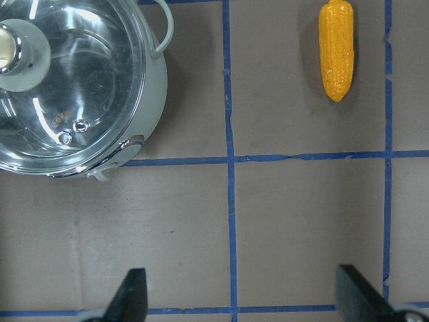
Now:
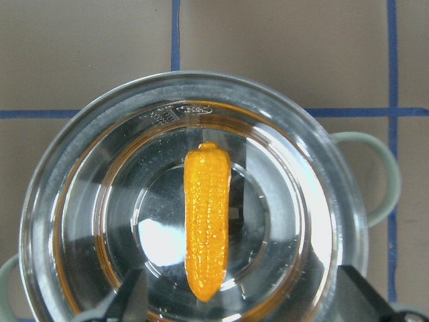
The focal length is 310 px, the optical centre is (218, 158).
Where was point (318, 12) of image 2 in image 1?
out of view
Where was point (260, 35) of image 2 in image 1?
out of view
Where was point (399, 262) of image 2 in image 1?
[231, 110]
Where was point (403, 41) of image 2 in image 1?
out of view
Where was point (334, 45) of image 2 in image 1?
out of view
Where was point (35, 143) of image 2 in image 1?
out of view
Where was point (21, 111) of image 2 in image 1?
out of view
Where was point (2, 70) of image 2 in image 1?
out of view
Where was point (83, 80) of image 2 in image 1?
out of view
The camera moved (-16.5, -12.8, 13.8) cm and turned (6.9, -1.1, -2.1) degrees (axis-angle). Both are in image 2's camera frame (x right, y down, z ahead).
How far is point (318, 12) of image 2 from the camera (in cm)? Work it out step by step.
Match in image 1: out of view, so can't triangulate
Estimated depth ≈ 34.4 cm
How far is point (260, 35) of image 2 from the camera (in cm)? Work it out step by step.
Match in image 1: out of view, so can't triangulate
Estimated depth ≈ 34.6 cm
